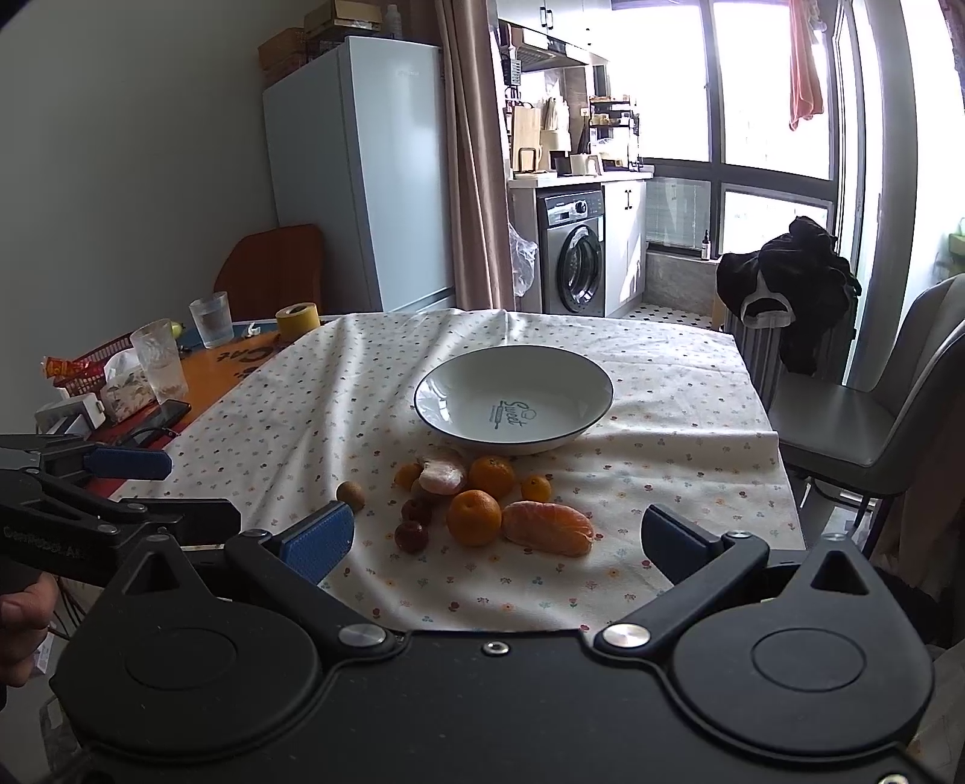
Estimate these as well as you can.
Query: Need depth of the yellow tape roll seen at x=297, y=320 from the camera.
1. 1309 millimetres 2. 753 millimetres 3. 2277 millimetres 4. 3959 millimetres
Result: 2.
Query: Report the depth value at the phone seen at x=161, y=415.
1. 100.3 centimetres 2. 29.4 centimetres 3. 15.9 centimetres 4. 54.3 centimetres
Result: 4.
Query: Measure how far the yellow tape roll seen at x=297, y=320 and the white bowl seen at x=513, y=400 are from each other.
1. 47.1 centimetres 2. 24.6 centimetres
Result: 1.
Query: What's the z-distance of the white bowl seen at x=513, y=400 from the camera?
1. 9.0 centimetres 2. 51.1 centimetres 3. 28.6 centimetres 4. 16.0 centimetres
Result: 2.
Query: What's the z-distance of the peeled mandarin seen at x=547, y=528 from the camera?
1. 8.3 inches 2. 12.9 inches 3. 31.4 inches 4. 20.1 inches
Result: 2.
